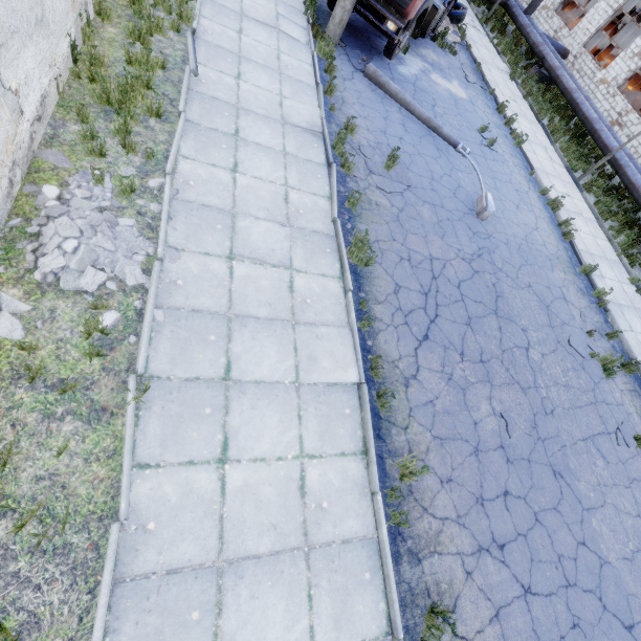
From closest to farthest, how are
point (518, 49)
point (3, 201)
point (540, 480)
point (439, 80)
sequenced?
point (3, 201)
point (540, 480)
point (439, 80)
point (518, 49)

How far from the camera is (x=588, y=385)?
7.93 metres

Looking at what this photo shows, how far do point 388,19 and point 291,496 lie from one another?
12.4 m

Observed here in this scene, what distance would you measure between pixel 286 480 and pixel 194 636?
5.37 feet

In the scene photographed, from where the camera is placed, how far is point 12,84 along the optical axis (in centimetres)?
398

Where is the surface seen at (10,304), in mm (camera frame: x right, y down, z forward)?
(-3541, -184, 3833)

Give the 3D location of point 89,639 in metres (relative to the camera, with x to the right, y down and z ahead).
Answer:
(-2.05, 2.83, 2.98)

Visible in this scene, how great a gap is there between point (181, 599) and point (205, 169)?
20.0 ft

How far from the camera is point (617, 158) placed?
1465 centimetres

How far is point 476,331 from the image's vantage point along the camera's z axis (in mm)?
7095

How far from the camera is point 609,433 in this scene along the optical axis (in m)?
7.45

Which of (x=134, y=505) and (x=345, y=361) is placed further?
(x=345, y=361)

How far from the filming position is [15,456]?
10.8 feet

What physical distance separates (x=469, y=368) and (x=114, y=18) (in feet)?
31.9

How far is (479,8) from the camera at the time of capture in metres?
21.8

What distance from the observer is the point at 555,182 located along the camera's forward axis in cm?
1320

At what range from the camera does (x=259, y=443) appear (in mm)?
4293

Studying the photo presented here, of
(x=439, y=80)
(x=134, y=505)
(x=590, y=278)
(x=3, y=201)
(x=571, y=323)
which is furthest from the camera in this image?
(x=439, y=80)

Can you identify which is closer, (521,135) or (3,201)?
(3,201)

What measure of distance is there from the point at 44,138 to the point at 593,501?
36.5 ft

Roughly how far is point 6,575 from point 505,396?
24.2ft

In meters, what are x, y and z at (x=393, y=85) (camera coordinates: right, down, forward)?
(2.20, -7.10, 10.11)
